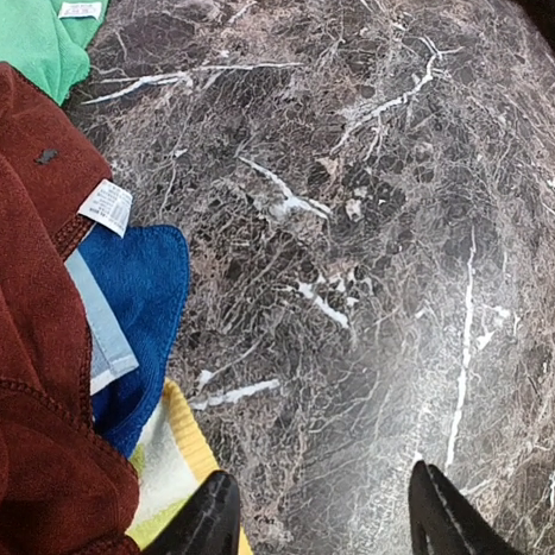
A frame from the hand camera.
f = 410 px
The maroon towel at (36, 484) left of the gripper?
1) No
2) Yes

2)

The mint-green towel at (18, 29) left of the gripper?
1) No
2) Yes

2)

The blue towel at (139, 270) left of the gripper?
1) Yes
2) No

1)

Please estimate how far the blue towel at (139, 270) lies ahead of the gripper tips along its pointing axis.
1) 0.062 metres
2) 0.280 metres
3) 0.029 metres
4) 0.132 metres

4)

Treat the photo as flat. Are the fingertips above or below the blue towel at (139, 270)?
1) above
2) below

2)

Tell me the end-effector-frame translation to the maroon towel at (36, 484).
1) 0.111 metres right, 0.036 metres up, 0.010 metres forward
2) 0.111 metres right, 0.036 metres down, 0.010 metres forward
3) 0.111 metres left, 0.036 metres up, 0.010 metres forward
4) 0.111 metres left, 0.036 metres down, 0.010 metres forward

4)

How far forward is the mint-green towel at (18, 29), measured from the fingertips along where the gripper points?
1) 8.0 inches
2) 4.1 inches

1)

